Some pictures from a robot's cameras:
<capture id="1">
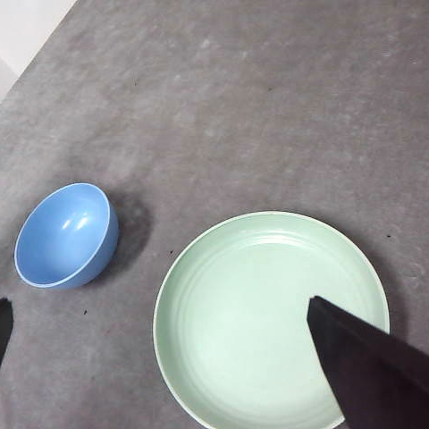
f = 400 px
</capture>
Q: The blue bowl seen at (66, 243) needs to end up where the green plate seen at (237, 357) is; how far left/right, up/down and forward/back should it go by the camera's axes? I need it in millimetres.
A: right by 189 millimetres, then down by 88 millimetres, then back by 168 millimetres
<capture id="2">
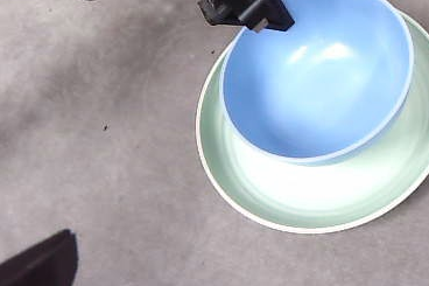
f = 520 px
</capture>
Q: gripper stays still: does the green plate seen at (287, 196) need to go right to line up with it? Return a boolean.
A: false
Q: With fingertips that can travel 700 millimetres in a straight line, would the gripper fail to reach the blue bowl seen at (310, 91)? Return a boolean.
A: false
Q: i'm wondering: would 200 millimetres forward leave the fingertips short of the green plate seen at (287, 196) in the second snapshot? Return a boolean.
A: true
